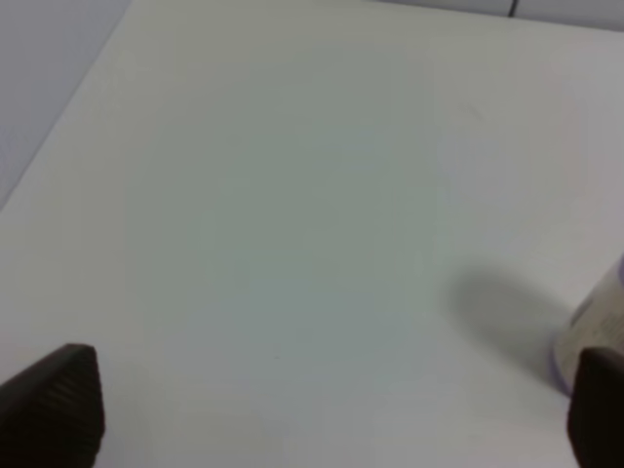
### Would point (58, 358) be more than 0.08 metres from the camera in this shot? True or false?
True.

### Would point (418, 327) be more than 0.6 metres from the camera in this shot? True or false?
False.

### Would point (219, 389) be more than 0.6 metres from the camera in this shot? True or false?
False.

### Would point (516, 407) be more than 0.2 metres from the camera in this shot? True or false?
True.

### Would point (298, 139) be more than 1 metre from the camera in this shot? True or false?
False.

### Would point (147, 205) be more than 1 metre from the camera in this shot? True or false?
False.

